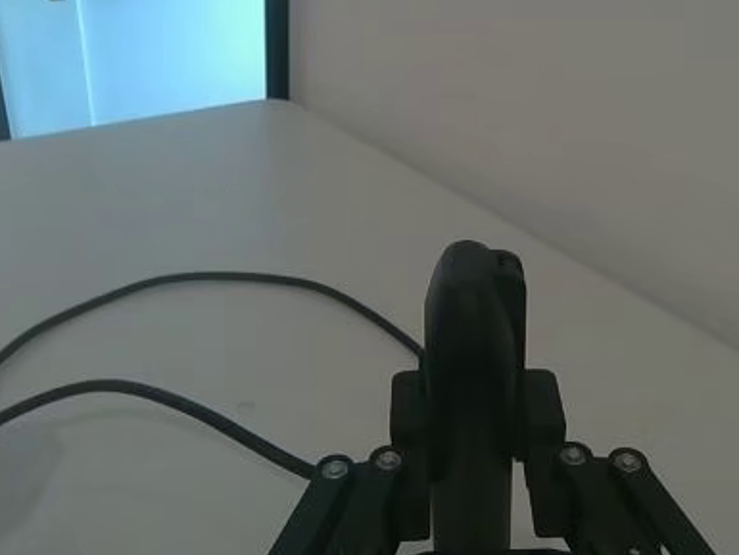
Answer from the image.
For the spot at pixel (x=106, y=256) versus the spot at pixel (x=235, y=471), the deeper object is the spot at pixel (x=106, y=256).
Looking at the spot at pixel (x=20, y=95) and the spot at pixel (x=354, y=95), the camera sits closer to the spot at pixel (x=354, y=95).
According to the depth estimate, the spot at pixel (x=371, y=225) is 52 cm from the camera.
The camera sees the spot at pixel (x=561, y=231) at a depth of 52 cm.
